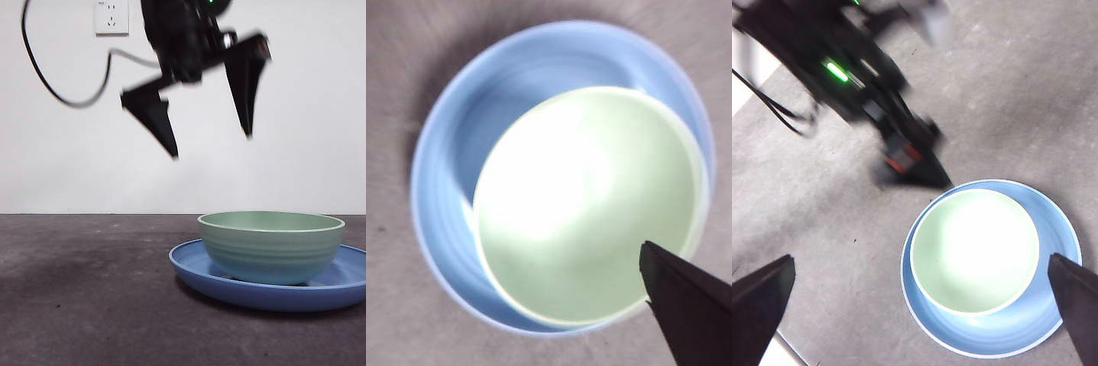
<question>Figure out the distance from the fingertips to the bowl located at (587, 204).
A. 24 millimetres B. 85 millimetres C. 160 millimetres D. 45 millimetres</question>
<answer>C</answer>
